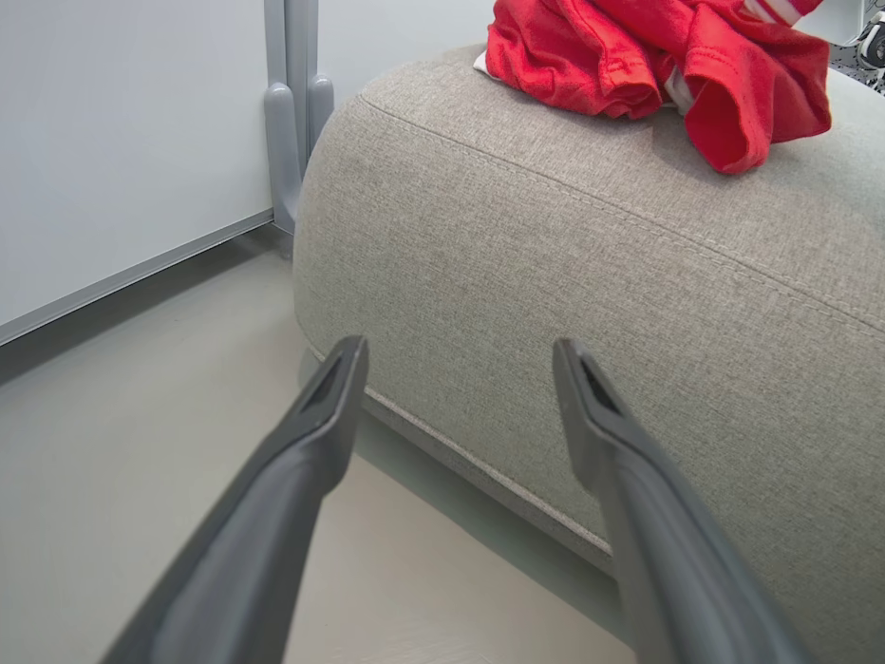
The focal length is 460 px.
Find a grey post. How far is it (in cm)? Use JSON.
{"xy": [291, 114], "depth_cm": 56.5}
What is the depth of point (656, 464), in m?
0.07
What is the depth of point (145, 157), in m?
0.46
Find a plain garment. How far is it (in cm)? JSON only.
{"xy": [569, 57], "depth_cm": 27.0}
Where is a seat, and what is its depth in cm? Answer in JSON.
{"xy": [692, 332], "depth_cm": 23.2}
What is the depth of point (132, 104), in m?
0.42
